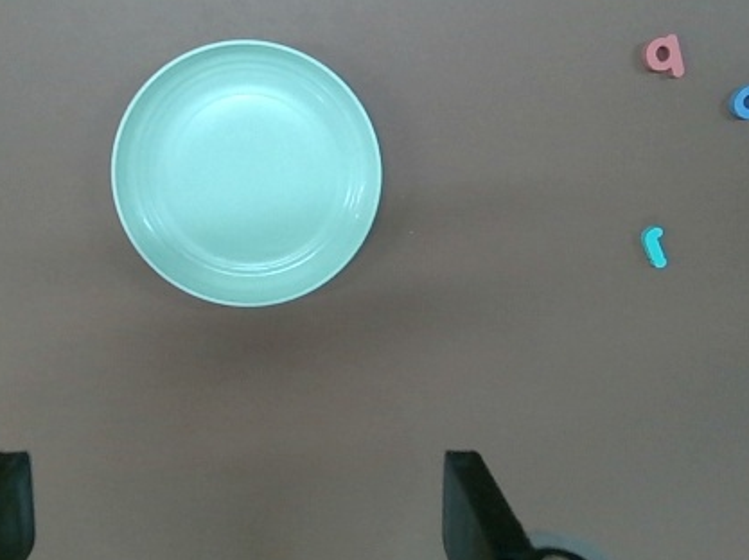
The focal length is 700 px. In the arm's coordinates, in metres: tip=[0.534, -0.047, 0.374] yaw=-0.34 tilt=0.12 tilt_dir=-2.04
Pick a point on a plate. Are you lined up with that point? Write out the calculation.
Plate: pixel (245, 160)
Spot straight below the gripper: (277, 182)
Offset right in the image ≈ -0.024 m
Offset up in the image ≈ 0.017 m
Image right, in the arm's axes = (cos(yaw), sin(yaw)) = (cos(-0.34), sin(-0.34)) = (0.943, -0.333)
Image up, in the arm's axes = (-sin(yaw), cos(yaw)) = (0.333, 0.943)
Move = offset right * image right + offset up * image up = -0.024 * (0.943, -0.333) + 0.017 * (0.333, 0.943) = (-0.017, 0.024) m
Goal = tip + move = (0.534, -0.047) + (-0.017, 0.024) = (0.517, -0.023) m
Length of the move = sqrt((-0.017)^2 + 0.024^2) = 0.029 m
Lined up (within 0.02 m)? 0.029 >= 0.02, so no
